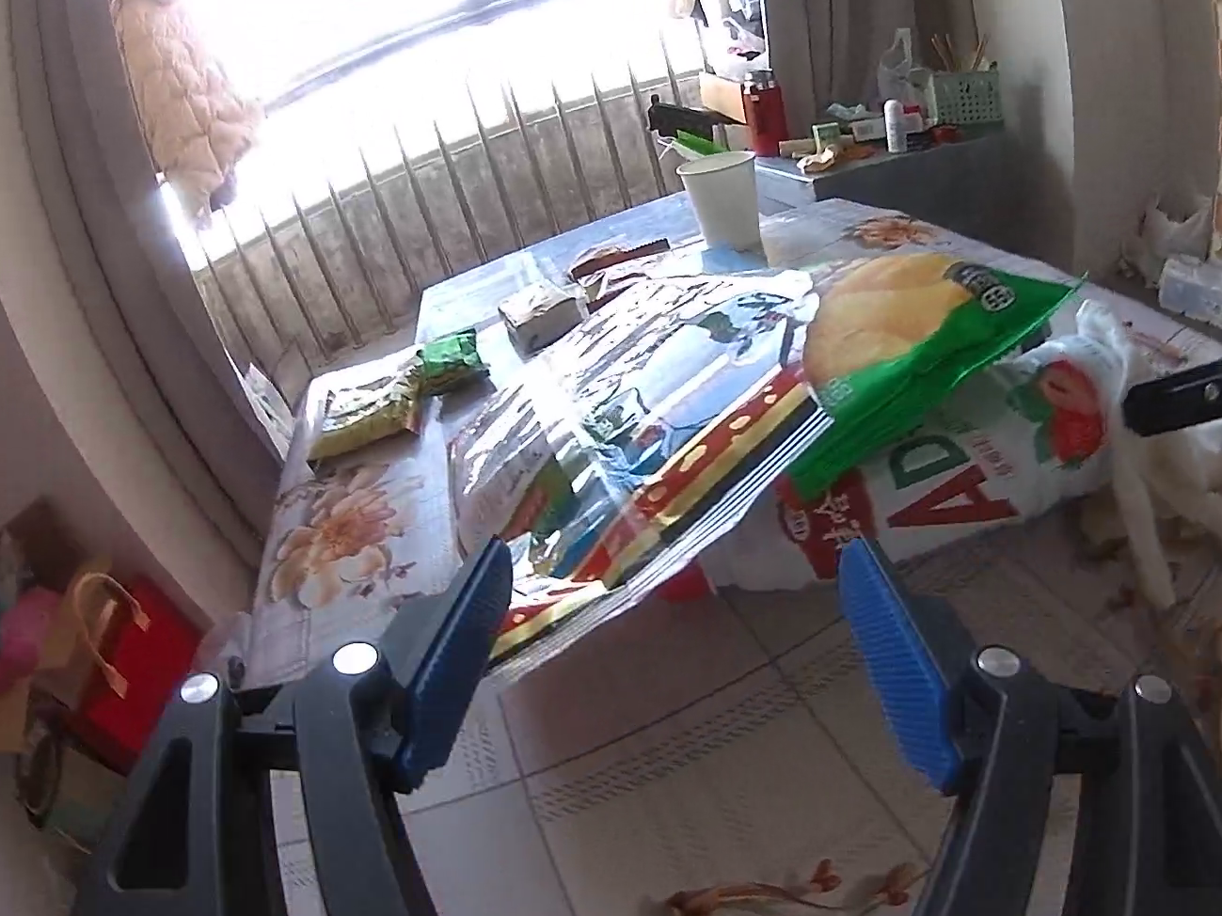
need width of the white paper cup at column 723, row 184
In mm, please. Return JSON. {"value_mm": 60}
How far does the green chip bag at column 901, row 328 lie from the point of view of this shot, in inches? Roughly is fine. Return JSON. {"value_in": 7}
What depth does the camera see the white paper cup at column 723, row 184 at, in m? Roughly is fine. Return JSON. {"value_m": 0.49}
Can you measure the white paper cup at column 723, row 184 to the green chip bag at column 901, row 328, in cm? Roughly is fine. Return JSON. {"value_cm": 36}
